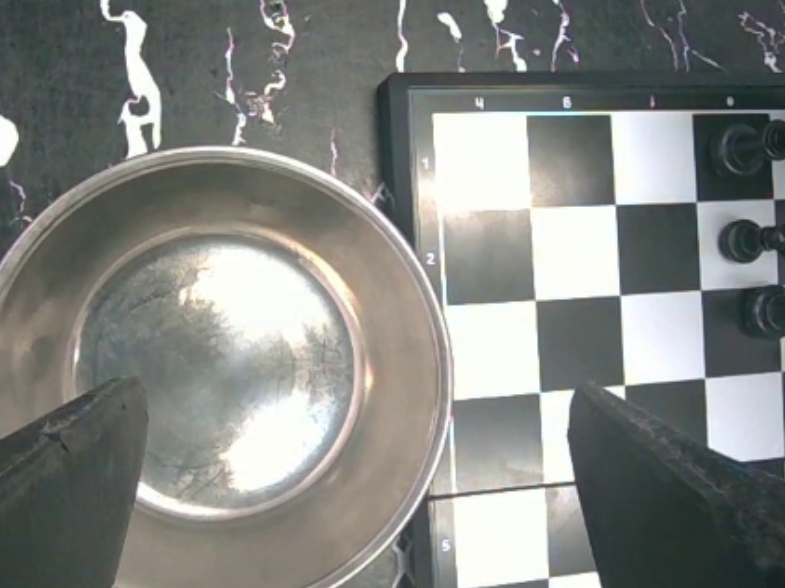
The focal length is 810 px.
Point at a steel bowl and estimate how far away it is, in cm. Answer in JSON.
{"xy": [214, 274], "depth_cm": 26.6}
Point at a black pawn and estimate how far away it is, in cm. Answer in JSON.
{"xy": [778, 311], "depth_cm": 28.5}
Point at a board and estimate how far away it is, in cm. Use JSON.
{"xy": [570, 205], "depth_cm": 27.8}
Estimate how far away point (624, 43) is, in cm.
30.0
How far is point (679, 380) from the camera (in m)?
0.287
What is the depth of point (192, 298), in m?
0.266
